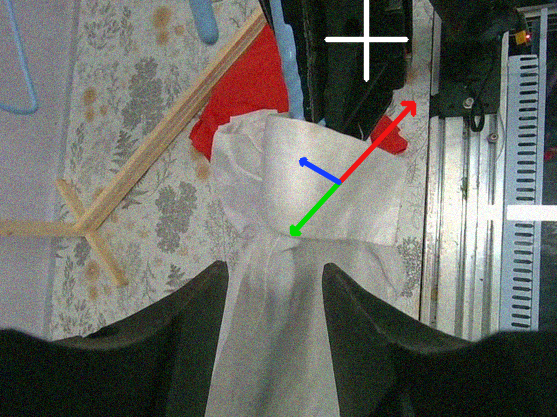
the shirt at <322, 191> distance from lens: 5 in.
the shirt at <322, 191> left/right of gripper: Right.
